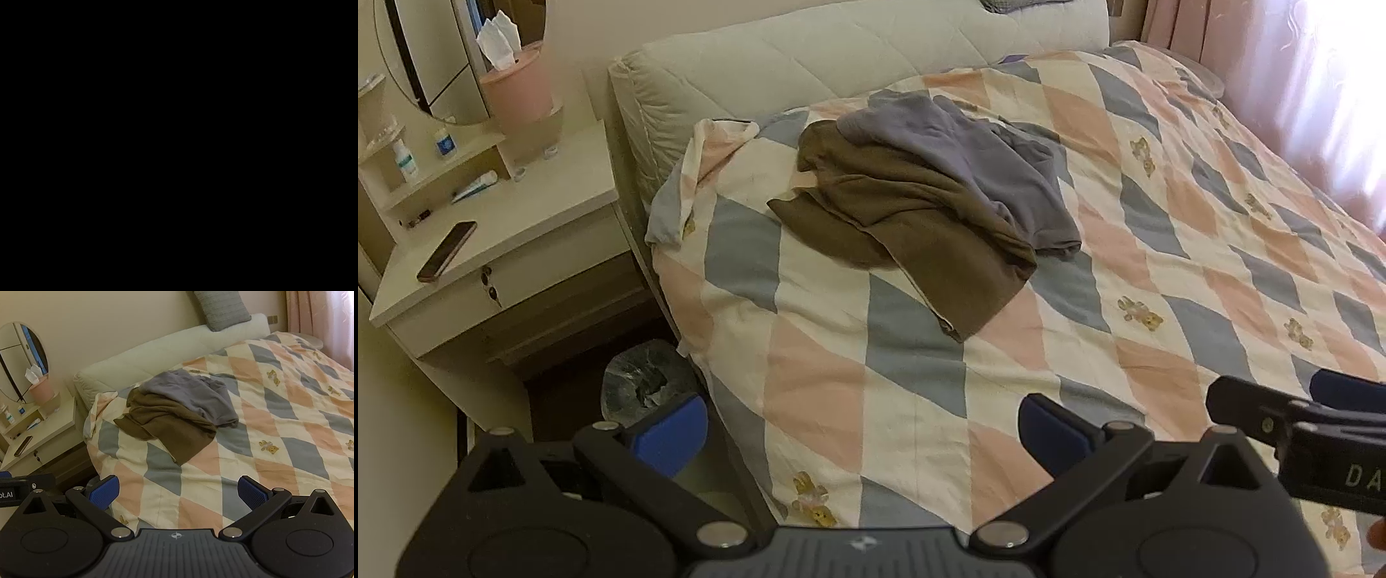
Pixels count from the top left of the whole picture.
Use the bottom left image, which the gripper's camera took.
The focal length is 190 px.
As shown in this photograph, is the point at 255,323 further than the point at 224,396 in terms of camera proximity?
Yes

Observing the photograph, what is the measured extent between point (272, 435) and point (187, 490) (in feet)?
1.17

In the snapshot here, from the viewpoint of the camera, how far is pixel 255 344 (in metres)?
0.83

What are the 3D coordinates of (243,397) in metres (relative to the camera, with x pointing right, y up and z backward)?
(0.267, 0.150, -0.721)

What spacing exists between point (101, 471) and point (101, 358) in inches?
28.87

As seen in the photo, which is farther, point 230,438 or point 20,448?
point 20,448

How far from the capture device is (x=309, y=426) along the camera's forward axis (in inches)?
23.18

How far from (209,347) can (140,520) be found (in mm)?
1066

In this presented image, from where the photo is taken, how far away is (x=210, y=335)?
1.11m

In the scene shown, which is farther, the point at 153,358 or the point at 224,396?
the point at 153,358

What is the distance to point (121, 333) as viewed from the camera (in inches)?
40.05

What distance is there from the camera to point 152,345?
1041 mm

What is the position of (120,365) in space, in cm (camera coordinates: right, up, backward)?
(-31.1, 37.9, -96.2)

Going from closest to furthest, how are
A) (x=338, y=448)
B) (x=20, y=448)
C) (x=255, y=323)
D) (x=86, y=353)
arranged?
(x=338, y=448) → (x=20, y=448) → (x=86, y=353) → (x=255, y=323)

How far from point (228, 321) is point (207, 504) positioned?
1.19 metres

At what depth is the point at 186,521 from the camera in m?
0.46

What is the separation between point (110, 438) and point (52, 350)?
73.7 centimetres

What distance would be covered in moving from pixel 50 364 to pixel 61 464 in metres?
0.71

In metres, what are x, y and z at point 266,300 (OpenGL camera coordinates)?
(0.839, 1.271, -1.292)

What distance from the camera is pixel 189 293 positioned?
104.5 centimetres

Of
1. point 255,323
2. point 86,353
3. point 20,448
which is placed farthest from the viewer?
point 255,323

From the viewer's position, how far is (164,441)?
24.06 inches

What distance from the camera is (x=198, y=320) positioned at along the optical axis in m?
1.17
